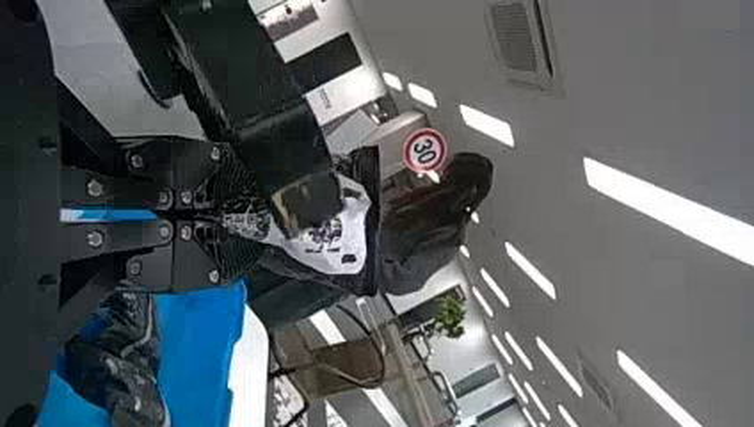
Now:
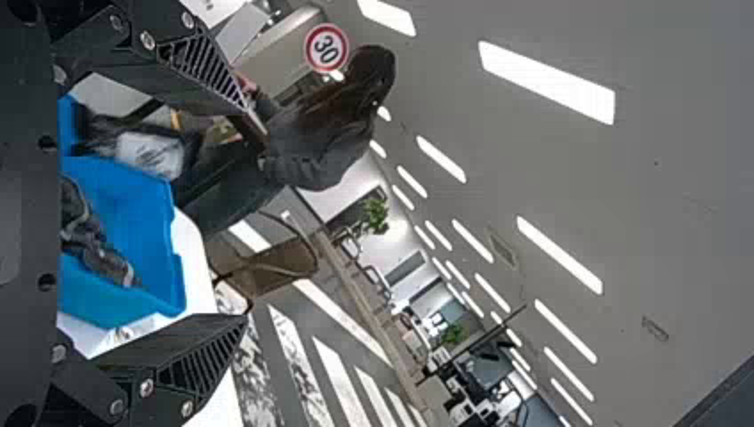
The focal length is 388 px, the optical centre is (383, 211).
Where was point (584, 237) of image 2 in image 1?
[712, 396]
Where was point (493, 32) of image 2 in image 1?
[597, 149]
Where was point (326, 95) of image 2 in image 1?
[417, 197]
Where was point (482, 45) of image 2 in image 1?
[587, 161]
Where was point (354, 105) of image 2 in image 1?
[445, 210]
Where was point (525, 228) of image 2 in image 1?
[627, 366]
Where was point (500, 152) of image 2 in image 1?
[600, 273]
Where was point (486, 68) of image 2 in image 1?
[591, 184]
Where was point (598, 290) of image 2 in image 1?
out of view
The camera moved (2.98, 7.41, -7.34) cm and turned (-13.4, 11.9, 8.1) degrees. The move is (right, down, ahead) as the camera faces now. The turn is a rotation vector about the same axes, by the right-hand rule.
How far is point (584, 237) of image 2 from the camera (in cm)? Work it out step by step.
Same point in image 1: (712, 396)
Lens distortion: small
With the camera's turn undone = (712, 396) rotated by (13.4, -11.9, -8.1) degrees = (591, 245)
Disparity in y = 245 - 237 = 8 px, too small to triangulate
Depth by eye ≈ 375.5 cm
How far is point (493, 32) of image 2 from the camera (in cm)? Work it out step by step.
Same point in image 1: (597, 149)
Lens distortion: small
With the camera's turn undone = (597, 149) rotated by (13.4, -11.9, -8.1) degrees = (496, 36)
Disparity in y = 36 - 32 = 4 px, too small to triangulate
Depth by eye ≈ 292.8 cm
